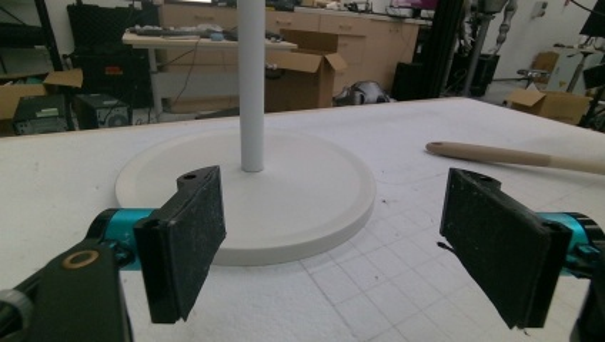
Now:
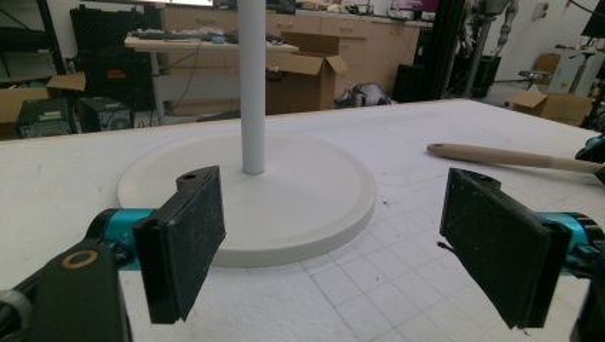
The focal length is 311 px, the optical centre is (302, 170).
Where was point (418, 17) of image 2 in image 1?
[417, 15]
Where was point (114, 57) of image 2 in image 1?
[112, 54]
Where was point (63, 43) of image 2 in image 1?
[60, 39]
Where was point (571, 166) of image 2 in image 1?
[570, 164]
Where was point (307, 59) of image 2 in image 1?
[306, 56]
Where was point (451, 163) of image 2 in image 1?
[450, 161]
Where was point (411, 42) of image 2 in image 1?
[410, 40]
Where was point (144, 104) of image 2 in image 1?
[142, 101]
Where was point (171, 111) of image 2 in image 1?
[169, 108]
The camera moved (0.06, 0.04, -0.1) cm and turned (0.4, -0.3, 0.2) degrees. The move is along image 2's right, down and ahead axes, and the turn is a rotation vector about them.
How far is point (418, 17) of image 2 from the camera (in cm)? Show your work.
Match in image 1: (417, 15)
Lens distortion: small
Without the rotation = (417, 15) rotated by (-0.4, 0.3, -0.2) degrees = (418, 17)
Disparity in x = 418 - 418 = 0 px, too small to triangulate
Estimated depth ~ 356.0 cm
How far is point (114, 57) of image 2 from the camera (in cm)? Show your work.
Match in image 1: (112, 54)
Lens distortion: small
Without the rotation = (112, 54) rotated by (-0.4, 0.3, -0.2) degrees = (114, 57)
Disparity in x = 114 - 114 = 0 px, too small to triangulate
Estimated depth ~ 231.9 cm
